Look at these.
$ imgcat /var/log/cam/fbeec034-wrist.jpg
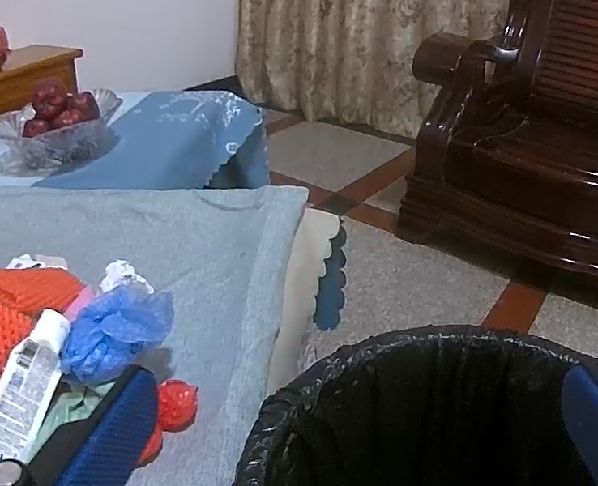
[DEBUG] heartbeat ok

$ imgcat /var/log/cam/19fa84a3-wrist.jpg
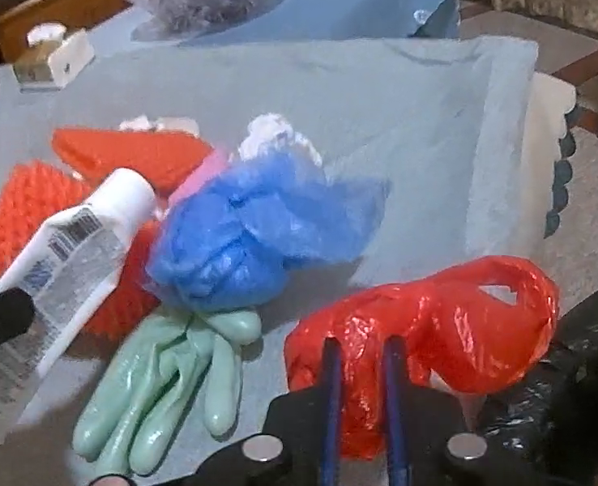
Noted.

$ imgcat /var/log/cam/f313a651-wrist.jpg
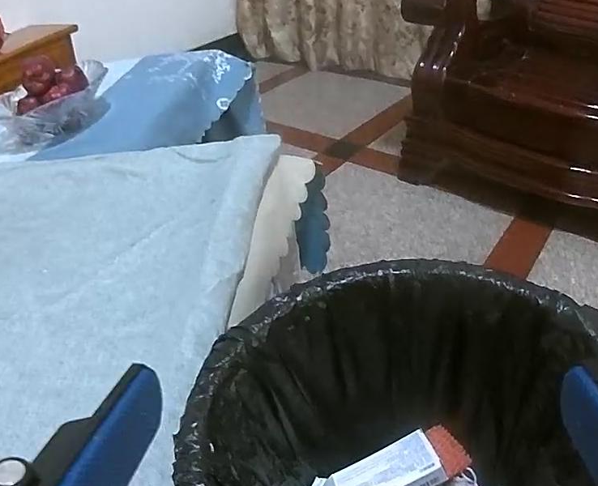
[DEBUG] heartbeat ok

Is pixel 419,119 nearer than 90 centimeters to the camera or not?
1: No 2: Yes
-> 1
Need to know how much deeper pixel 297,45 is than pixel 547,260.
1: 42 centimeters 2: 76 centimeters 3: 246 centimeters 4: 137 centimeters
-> 4
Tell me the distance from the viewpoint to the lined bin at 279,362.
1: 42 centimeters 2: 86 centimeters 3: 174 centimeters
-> 1
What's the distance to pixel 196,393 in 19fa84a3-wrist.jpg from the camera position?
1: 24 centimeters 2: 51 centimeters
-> 1
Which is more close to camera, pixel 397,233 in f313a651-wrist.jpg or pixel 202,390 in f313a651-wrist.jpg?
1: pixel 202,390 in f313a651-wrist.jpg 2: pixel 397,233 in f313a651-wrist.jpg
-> 1
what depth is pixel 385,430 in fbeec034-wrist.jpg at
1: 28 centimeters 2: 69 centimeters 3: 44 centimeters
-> 3
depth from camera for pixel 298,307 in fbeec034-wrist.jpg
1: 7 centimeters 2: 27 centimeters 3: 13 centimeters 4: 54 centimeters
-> 4
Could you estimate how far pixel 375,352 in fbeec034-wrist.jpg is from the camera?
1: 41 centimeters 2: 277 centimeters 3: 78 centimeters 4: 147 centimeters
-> 1
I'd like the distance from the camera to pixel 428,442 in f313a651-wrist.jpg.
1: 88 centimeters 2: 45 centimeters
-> 2
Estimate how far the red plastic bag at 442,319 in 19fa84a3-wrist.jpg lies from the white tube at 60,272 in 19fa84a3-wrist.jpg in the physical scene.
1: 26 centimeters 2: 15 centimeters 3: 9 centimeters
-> 2
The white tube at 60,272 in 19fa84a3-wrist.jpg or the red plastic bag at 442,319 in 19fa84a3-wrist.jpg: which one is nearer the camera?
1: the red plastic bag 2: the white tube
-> 1
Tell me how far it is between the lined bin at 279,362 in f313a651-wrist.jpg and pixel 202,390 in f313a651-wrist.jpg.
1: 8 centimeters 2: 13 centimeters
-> 1
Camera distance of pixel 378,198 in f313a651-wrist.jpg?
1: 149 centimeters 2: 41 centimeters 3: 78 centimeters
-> 1
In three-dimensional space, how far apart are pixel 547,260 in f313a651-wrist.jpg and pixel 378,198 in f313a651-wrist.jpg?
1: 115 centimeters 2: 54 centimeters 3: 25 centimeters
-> 2
